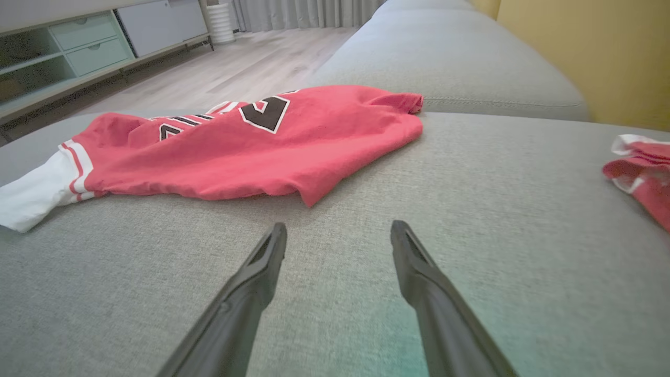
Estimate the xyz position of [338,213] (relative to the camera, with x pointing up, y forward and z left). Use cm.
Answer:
(-0.3, 18.3, -0.3)

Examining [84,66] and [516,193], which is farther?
[84,66]

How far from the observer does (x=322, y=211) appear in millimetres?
185

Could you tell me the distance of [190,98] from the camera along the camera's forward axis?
156.7 cm

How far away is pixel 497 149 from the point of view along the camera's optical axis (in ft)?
0.79

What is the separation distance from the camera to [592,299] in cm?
13.0

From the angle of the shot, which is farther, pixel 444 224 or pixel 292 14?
pixel 292 14

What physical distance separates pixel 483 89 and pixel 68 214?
1.942 feet

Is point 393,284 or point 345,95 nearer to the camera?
point 393,284

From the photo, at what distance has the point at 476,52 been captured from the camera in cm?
55.9

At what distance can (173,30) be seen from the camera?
2.10 meters

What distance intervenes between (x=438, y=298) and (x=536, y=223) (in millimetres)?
141

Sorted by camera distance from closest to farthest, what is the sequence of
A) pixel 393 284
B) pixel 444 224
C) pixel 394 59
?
pixel 393 284 → pixel 444 224 → pixel 394 59

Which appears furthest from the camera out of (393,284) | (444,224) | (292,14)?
(292,14)

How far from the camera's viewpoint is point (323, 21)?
309.0cm

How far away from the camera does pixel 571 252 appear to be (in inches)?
5.95

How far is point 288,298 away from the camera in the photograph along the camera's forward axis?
0.14 m

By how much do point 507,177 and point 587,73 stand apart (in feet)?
1.68

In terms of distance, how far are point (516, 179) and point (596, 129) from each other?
0.596 feet

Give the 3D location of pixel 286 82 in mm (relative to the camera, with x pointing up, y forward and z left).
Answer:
(804, 1632, 312)

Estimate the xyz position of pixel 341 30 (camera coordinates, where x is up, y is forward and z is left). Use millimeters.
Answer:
(1992, 2839, -71)

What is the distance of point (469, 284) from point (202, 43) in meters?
3.55

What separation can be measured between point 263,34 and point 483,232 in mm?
3708
